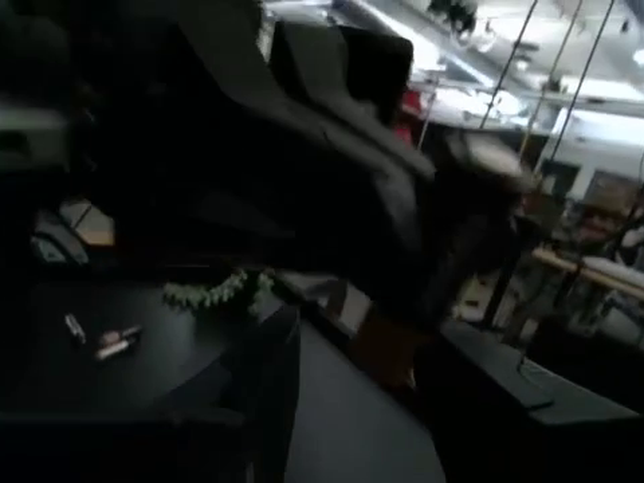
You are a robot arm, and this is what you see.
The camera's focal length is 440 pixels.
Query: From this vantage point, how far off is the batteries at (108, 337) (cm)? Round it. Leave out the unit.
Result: 42
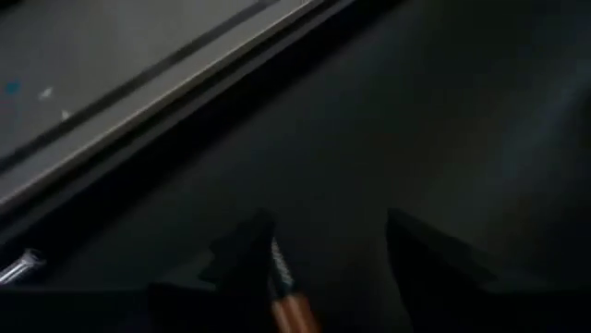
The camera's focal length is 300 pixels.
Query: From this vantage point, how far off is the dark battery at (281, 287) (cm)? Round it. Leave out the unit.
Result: 12
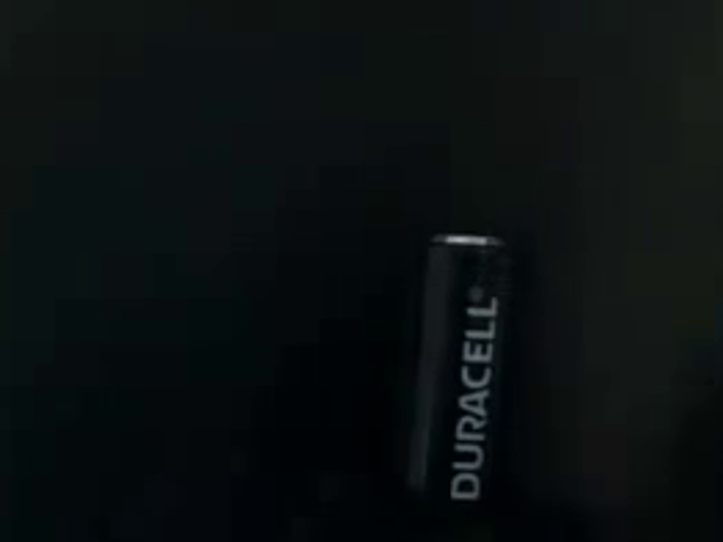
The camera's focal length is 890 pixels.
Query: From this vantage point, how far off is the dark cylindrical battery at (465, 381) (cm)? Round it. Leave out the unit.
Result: 12
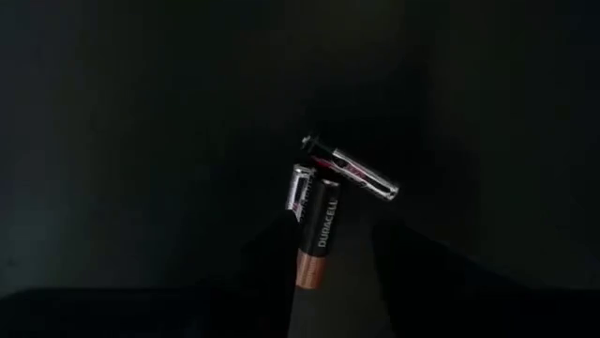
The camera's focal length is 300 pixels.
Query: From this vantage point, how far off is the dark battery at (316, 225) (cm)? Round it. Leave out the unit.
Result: 14
